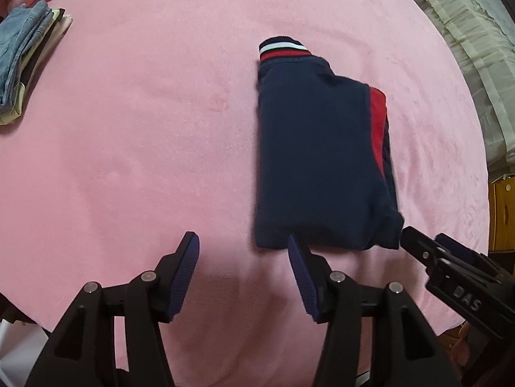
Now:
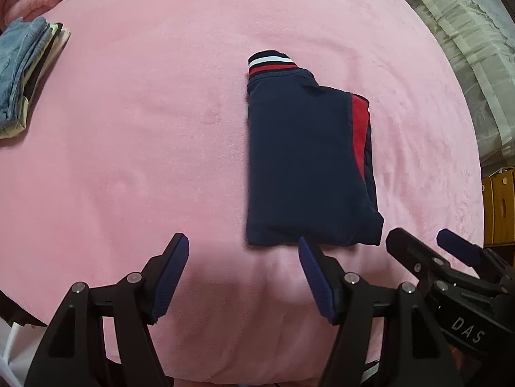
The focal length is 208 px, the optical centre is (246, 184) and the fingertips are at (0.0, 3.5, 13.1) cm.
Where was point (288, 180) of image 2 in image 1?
[306, 173]
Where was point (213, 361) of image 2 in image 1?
[212, 371]
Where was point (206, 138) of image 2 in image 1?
[212, 126]
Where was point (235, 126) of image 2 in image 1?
[244, 114]
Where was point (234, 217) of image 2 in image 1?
[241, 215]
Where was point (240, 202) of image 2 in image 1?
[248, 198]
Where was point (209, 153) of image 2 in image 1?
[215, 143]
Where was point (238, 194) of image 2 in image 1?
[246, 189]
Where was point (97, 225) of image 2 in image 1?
[87, 218]
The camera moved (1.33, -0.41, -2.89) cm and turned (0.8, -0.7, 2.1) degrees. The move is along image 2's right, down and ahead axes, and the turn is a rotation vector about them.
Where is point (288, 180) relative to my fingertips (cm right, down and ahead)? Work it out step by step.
In image 1: (306, 173)
Lens distortion: small
Corrected for the turn = (306, 173) rotated by (-0.8, 0.7, -2.1) degrees = (308, 174)
Disparity in x = 308 − 288 = 20 px
Pixels from centre = 308 − 246 = 62 px
Depth = (focal length × move right − pixels from centre × move ahead) / disparity = (208 × 1.33 − 62 × (-2.89)) / 20 = (276.64 − (-179.18)) / 20 = 455.82 / 20 = 22.8 cm
Right of the camera = (x − centre x) × depth / focal length = (288 − 246) × 22.8 / 208 = 4.6 cm
Down from the camera = (y − centre y) × depth / focal length = (180 − 184) × 22.8 / 208 = -0.4 cm
Offset = (right, down, depth) − fingertips = (4.6, -0.4, 22.8) − (0.0, 3.5, 13.1) = (4.6, -3.9, 9.7) cm
Would closing now pinch that exact spot? no
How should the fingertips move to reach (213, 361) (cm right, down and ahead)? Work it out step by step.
In image 1: (212, 371)
Lens distortion: too large to triangulate
Estimated depth ≈ 20.1 cm
Right of the camera ≈ -4.4 cm
Down from the camera ≈ 23.9 cm
Offset = (right, down, depth) − fingertips = (-4.4, 23.9, 20.1) − (0.0, 3.5, 13.1) = (-4.4, 20.4, 7.0) cm
Would closing now pinch that exact spot? no
